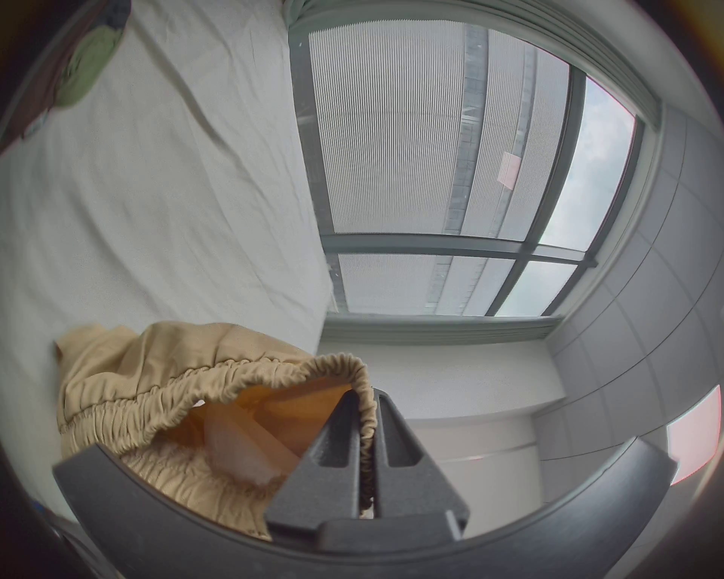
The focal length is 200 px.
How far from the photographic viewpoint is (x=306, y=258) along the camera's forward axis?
3.428 feet

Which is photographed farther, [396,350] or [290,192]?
[396,350]

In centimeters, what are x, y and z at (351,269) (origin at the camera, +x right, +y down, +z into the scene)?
(-7.1, -15.9, 152.7)

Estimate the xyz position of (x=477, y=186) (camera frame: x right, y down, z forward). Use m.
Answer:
(0.760, -0.672, 1.065)

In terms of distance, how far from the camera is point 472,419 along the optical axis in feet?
5.380

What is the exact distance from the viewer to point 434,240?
1328 mm

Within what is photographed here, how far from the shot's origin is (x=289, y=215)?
2.660ft

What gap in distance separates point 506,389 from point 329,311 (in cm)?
205.0

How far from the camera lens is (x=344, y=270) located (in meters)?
1.531

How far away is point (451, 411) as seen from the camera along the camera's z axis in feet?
5.168

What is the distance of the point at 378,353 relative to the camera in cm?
200.3

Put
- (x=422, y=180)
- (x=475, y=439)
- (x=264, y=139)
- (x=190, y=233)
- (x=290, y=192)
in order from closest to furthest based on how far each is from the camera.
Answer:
(x=190, y=233)
(x=264, y=139)
(x=290, y=192)
(x=422, y=180)
(x=475, y=439)

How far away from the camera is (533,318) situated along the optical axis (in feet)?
5.523

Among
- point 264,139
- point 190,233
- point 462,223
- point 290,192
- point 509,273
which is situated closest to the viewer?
point 190,233

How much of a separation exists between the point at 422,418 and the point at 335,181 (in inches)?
81.21

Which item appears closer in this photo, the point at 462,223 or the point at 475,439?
the point at 462,223

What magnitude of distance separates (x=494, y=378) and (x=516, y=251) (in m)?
1.352

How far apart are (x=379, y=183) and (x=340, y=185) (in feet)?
0.815

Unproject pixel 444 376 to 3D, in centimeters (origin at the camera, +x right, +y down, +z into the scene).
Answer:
(85.7, 88.2, 180.2)

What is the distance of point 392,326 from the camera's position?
1.825m

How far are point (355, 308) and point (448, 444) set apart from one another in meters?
1.871

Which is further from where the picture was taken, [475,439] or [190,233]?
[475,439]

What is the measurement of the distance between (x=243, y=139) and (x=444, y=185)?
3.694 ft
